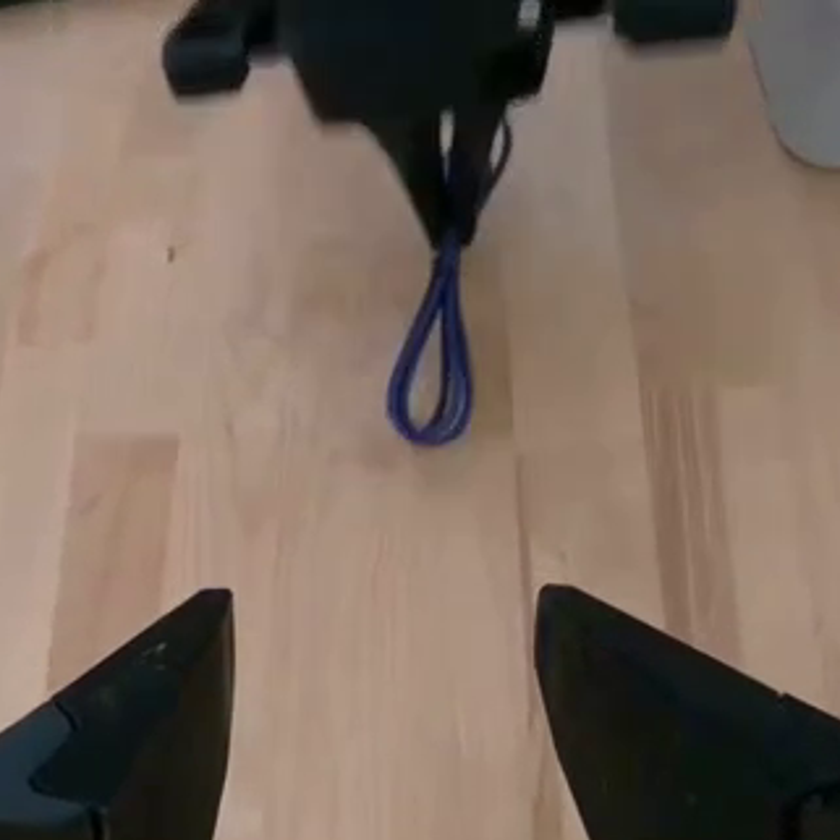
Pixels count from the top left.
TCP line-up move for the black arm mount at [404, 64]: right: 0.01 m, then up: 0.08 m
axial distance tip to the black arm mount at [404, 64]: 0.15 m
